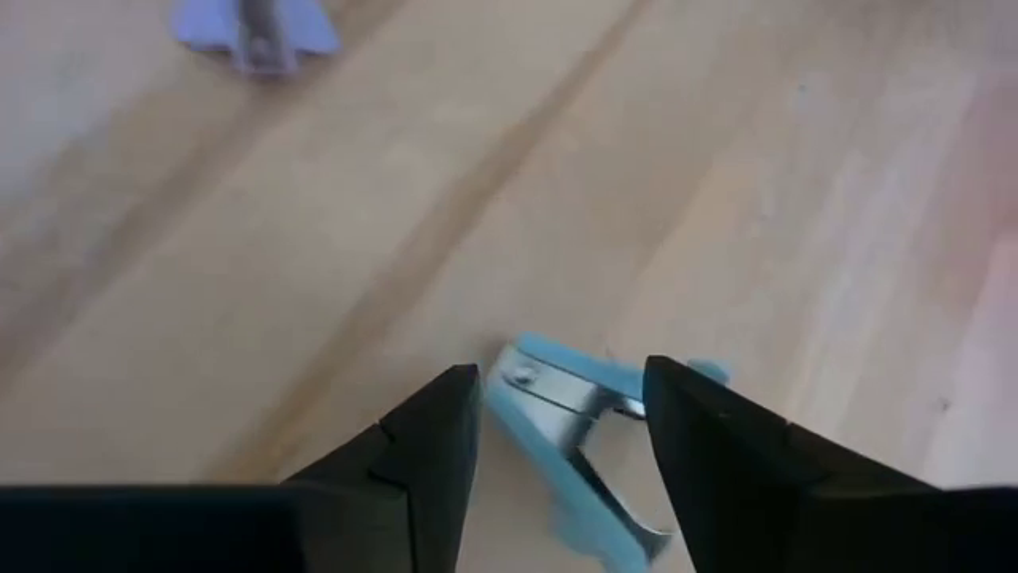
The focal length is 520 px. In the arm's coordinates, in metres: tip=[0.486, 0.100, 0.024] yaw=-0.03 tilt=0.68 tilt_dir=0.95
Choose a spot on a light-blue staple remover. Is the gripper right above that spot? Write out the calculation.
Light-blue staple remover: at (567, 417)
Going straight down, the gripper lands at: (539, 377)
Gap right in the picture ≈ 0.006 m
Gap up in the picture ≈ -0.009 m
Picture right, in the arm's axes = (cos(yaw), sin(yaw)) = (cos(-0.03), sin(-0.03)) = (1.000, -0.030)
Picture up, in the arm's axes = (-sin(yaw), cos(yaw)) = (0.030, 1.000)
Move = gap right * picture right + gap up * picture up = 0.006 * (1.000, -0.030) + (-0.009) * (0.030, 1.000) = (0.006, -0.009) m
New position = tip + move = (0.486, 0.100) + (0.006, -0.009) = (0.492, 0.091) m
Distance to move = sqrt(0.006^2 + (-0.009)^2) = 0.011 m
Lined up (within 0.02 m)? 0.011 < 0.02, so yes
